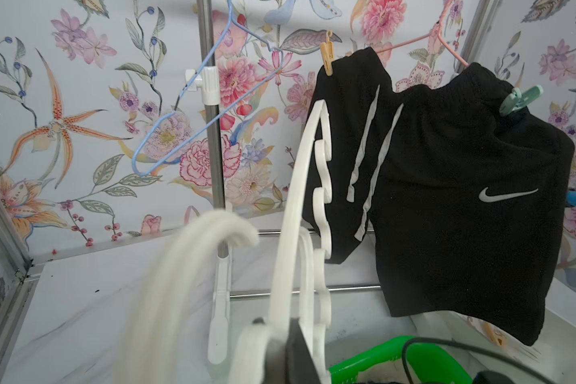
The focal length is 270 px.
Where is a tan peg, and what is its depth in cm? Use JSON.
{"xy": [328, 56], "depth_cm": 52.3}
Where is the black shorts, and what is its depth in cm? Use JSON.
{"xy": [459, 204], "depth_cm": 41.2}
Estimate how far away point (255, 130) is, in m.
0.695
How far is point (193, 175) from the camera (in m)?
0.685
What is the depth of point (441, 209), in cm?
43.4
